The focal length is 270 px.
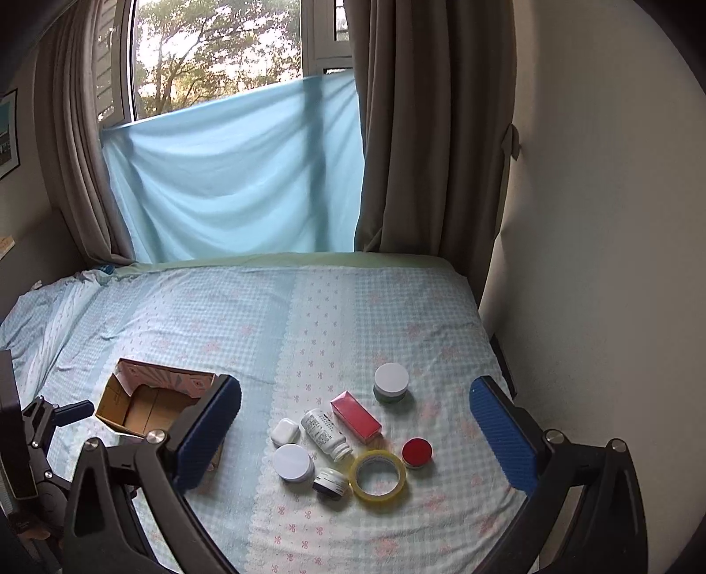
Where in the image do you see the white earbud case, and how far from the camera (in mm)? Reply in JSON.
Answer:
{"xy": [285, 432], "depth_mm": 433}

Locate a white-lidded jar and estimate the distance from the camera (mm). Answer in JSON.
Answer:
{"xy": [291, 462], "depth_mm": 377}

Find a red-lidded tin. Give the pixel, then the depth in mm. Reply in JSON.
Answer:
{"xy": [416, 451], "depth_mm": 380}

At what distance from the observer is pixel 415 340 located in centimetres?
59.2

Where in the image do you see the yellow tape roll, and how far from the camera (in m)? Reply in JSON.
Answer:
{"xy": [378, 475], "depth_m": 0.383}

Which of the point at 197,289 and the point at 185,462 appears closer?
the point at 185,462

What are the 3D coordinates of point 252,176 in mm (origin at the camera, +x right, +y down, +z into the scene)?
(-375, -460, 883)

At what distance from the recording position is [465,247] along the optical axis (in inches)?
32.88

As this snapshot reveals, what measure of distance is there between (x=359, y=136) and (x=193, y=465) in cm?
94.2

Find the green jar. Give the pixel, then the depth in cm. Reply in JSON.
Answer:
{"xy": [391, 382], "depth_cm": 46.7}

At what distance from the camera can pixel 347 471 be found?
0.392 metres

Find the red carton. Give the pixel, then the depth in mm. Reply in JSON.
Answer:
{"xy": [355, 416], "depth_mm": 432}

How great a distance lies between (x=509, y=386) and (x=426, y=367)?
33.7 cm

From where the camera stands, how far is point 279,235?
1039 mm

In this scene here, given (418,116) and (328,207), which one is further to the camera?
(328,207)

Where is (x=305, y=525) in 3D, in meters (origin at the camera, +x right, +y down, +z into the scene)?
(-0.077, 0.355, 0.315)

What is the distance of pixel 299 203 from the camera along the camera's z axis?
0.960 metres

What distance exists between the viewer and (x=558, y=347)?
0.477 m

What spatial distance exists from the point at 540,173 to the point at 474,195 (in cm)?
24.7

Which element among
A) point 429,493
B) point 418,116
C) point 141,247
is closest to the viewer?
point 429,493

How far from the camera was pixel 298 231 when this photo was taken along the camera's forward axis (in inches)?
40.63

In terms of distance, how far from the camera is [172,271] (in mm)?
818

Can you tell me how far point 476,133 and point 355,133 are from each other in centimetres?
39.3
